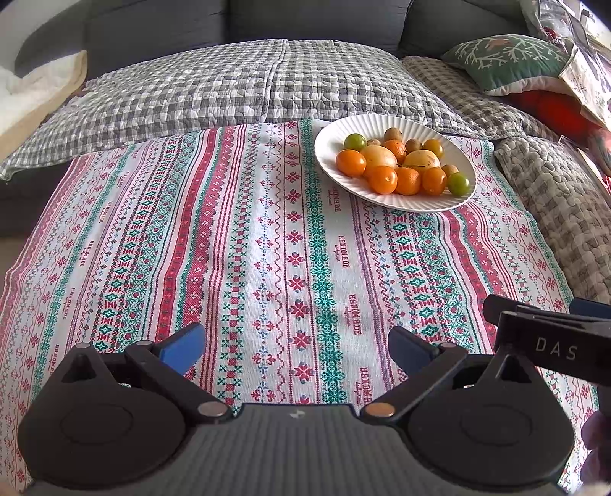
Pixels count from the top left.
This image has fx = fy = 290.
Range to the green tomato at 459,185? 10.6 inches
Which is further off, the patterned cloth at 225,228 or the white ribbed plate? The white ribbed plate
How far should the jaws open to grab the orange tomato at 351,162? 1.4 inches
